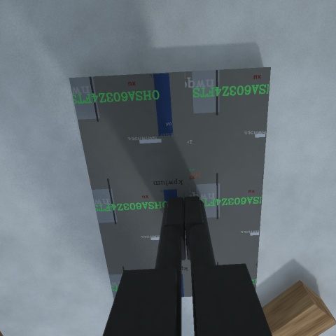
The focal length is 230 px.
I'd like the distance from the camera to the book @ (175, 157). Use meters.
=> ~0.159 meters
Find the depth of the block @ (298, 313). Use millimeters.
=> ~186 millimeters
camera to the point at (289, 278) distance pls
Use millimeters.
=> ~205 millimeters
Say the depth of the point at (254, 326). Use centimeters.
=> ~6.9 centimeters
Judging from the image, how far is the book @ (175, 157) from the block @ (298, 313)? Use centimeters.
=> ~17.1 centimeters
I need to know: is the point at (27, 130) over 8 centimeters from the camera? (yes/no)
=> yes
